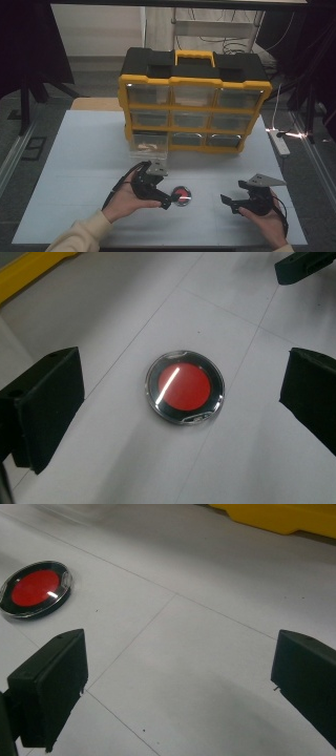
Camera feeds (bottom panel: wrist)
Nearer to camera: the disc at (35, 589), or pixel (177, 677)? Pixel (177, 677) is closest.
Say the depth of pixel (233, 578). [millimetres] Estimated at 177 millimetres.
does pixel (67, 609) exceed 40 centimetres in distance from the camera no
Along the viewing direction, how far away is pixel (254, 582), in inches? Estimated at 6.8 inches.
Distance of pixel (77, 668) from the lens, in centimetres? Maybe 8.5 centimetres.
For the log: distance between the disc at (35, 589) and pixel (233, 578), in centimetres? approx 16.0 centimetres
